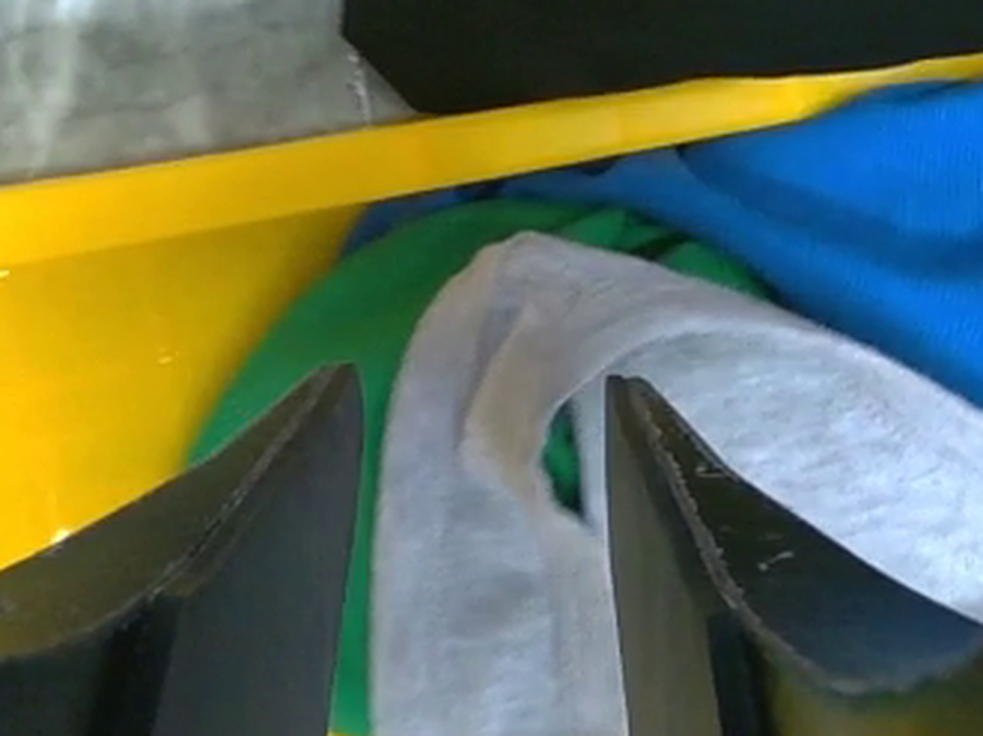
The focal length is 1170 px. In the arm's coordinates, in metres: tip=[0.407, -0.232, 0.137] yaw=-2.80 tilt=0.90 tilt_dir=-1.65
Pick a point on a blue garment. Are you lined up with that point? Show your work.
Blue garment: at (981, 221)
Where the gripper would land if lowered vertically: (257, 294)
Error right in the picture ~ 0.124 m
Error up in the picture ~ 0.018 m
Picture right, in the arm's axes = (cos(yaw), sin(yaw)) = (cos(-2.80), sin(-2.80)) = (-0.942, -0.335)
Picture up, in the arm's axes = (-sin(yaw), cos(yaw)) = (0.335, -0.942)
Move = error right * picture right + error up * picture up = 0.124 * (-0.942, -0.335) + 0.018 * (0.335, -0.942) = (-0.111, -0.058) m
New position = tip + move = (0.407, -0.232) + (-0.111, -0.058) = (0.296, -0.290) m
Distance to move = sqrt((-0.111)**2 + (-0.058)**2) = 0.125 m
Lined up (within 0.02 m)? 0.125 >= 0.02, so no
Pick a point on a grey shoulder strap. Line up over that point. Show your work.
Grey shoulder strap: at (490, 680)
Where the gripper would land if lowered vertically: (257, 294)
Error right in the picture ~ 0.027 m
Error up in the picture ~ -0.066 m
Picture right, in the arm's axes = (cos(yaw), sin(yaw)) = (cos(-2.80), sin(-2.80)) = (-0.942, -0.335)
Picture up, in the arm's axes = (-sin(yaw), cos(yaw)) = (0.335, -0.942)
Move = error right * picture right + error up * picture up = 0.027 * (-0.942, -0.335) + (-0.066) * (0.335, -0.942) = (-0.048, 0.053) m
New position = tip + move = (0.407, -0.232) + (-0.048, 0.053) = (0.359, -0.179) m
Distance to move = sqrt((-0.048)**2 + 0.053**2) = 0.072 m
Already lined up (within 0.02 m)? 0.072 >= 0.02, so no
